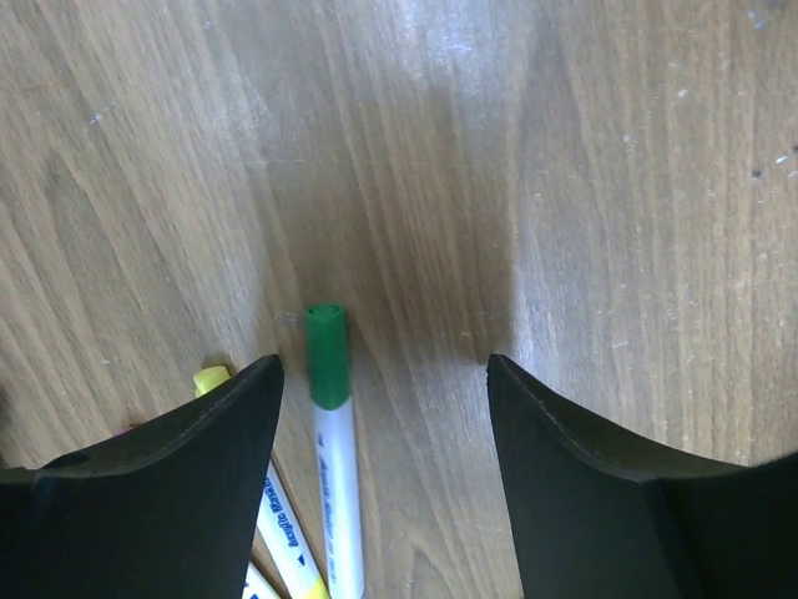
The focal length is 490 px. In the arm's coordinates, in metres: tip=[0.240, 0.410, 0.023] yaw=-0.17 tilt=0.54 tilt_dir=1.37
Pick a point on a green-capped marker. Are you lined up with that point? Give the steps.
Green-capped marker: at (326, 321)
Where the gripper would land: (382, 357)
Gap right in the picture ~ -0.016 m
Gap up in the picture ~ 0.017 m
Picture right, in the arm's axes = (cos(yaw), sin(yaw)) = (cos(-0.17), sin(-0.17)) = (0.986, -0.169)
Picture up, in the arm's axes = (-sin(yaw), cos(yaw)) = (0.169, 0.986)
Move = gap right * picture right + gap up * picture up = -0.016 * (0.986, -0.169) + 0.017 * (0.169, 0.986) = (-0.013, 0.019) m
Goal = tip + move = (0.240, 0.410) + (-0.013, 0.019) = (0.227, 0.429) m
Length of the move = sqrt((-0.013)**2 + 0.019**2) = 0.023 m
Lined up (within 0.02 m)? 0.023 >= 0.02, so no
